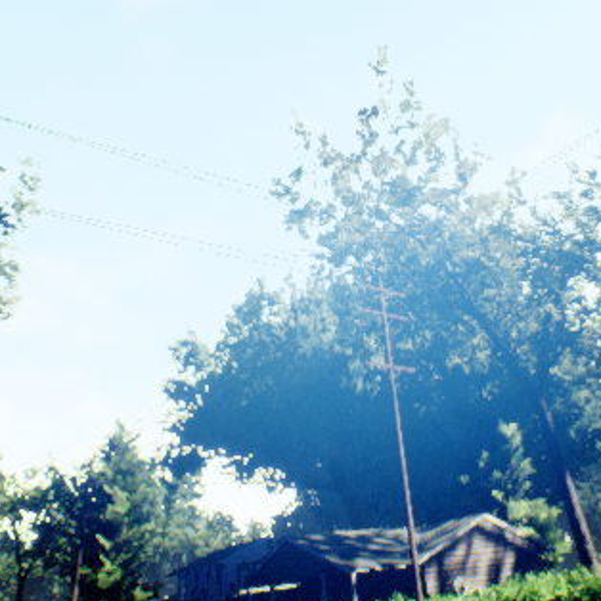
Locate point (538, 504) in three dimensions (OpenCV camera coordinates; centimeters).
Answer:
(2195, 1837, 5606)

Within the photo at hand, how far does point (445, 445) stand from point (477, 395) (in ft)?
24.4

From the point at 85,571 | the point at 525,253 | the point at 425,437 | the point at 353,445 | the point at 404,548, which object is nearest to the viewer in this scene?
the point at 525,253

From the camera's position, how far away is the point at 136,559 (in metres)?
55.5

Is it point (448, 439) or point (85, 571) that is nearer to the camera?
point (85, 571)

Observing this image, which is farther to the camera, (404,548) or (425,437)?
(425,437)

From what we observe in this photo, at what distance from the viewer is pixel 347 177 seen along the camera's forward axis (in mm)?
33771

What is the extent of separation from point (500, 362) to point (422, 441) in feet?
35.5

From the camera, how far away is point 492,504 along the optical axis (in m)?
55.7

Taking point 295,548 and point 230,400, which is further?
point 230,400

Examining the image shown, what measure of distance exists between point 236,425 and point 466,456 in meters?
25.4

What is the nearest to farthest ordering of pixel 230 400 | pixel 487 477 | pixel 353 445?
pixel 487 477
pixel 230 400
pixel 353 445

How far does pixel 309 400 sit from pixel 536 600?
51759 millimetres

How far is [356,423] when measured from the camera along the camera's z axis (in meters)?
57.8

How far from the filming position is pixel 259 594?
48297 mm

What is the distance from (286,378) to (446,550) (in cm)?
3110

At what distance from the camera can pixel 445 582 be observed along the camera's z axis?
117 ft

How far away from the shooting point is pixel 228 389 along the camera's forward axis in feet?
232

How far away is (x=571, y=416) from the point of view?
6233cm

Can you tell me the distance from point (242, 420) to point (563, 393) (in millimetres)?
33747

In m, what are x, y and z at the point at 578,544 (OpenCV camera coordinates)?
(12.84, 11.04, 28.15)

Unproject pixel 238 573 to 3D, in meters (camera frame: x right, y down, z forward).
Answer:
(-5.62, 27.89, 69.82)

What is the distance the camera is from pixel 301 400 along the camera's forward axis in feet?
217
